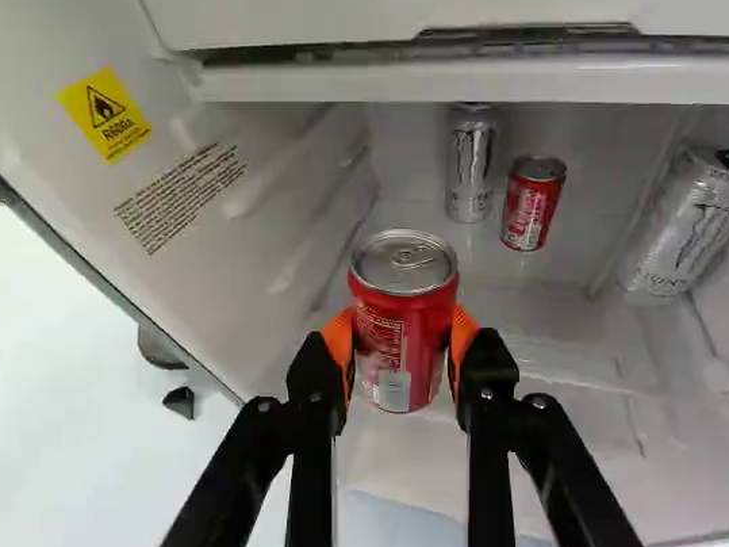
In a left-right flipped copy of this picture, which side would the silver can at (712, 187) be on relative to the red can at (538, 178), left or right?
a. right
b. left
b. left
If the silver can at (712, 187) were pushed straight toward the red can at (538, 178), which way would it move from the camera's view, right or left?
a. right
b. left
b. left
